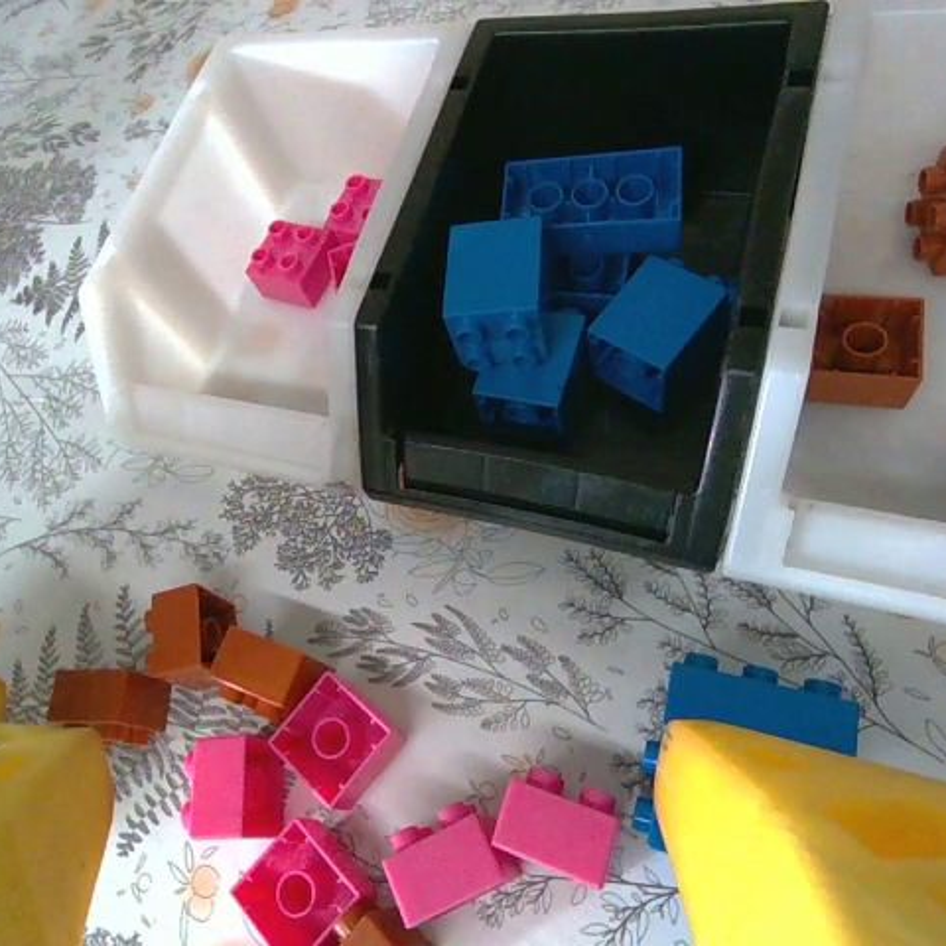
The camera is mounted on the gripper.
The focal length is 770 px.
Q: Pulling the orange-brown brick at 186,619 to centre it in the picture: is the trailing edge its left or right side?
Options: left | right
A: left
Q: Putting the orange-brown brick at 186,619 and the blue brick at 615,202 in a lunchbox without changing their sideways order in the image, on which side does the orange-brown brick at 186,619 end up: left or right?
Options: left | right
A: left
